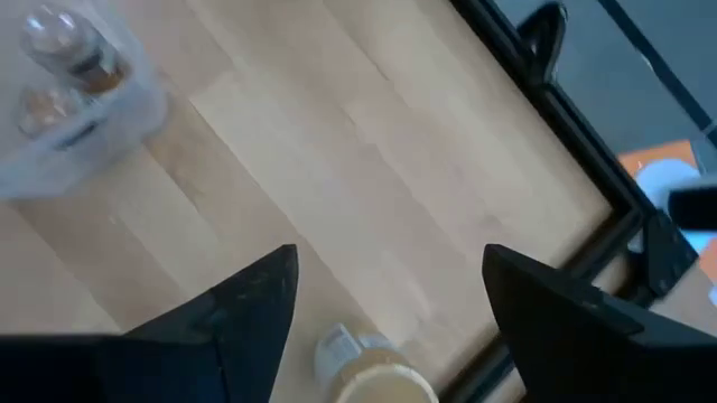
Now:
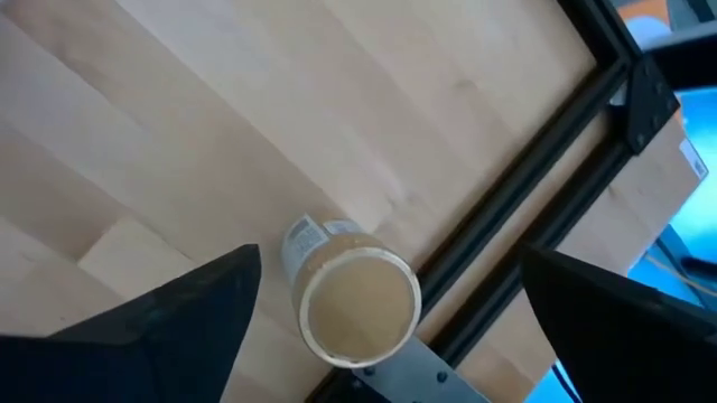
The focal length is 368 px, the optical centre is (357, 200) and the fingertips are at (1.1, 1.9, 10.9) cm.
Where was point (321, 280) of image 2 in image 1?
[353, 391]
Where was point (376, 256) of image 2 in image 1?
[404, 375]
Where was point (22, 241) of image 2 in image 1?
[99, 315]
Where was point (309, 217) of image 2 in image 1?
[344, 328]
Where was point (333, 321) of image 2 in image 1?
out of view
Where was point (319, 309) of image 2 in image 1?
out of view
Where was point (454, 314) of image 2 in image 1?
out of view
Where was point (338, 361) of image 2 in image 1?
out of view
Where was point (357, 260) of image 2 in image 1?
[387, 376]
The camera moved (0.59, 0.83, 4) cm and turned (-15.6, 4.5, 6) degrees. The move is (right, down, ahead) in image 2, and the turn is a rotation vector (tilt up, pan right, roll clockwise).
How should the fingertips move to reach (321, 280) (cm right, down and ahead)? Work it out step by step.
In image 1: (353, 391)
Lens distortion: small
Corrected for the turn = (353, 391) rotated by (15.6, -4.5, -6) degrees = (339, 278)
Shift in x = 339 - 321 = 18 px
Pixels from centre = 339 - 357 = -18 px
Depth = (focal length * move right - pixels from centre * move ahead) / shift = (368 * 0.59 - (-18) * 4) / 18 = (217.12 - (-72)) / 18 = 289.12 / 18 = 16.1 cm
Right of the camera = (x - centre x) * depth / focal length = (321 - 357) * 16.1 / 368 = -1.6 cm
Down from the camera = (y - centre y) * depth / focal length = (280 - 200) * 16.1 / 368 = 3.5 cm
From the fingertips = (right, down, depth) - fingertips = (-1.6, 3.5, 16.1) - (1.1, 1.9, 10.9) = (-2.7, 1.6, 5.2) cm
Is that point where the fingertips would close? no
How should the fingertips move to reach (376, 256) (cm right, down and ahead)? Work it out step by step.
In image 1: (404, 375)
Lens distortion: small
Corrected for the turn = (404, 375) rotated by (15.6, -4.5, -6) degrees = (384, 259)
Shift in x = 384 - 376 = 8 px, too small to triangulate
Depth ~ 16.6 cm
Right of the camera = (x - centre x) * depth / focal length = (376 - 357) * 16.6 / 368 = 0.9 cm
Down from the camera = (y - centre y) * depth / focal length = (256 - 200) * 16.6 / 368 = 2.5 cm
From the fingertips = (right, down, depth) - fingertips = (0.9, 2.5, 16.6) - (1.1, 1.9, 10.9) = (-0.2, 0.6, 5.7) cm
Is that point where the fingertips would close? no
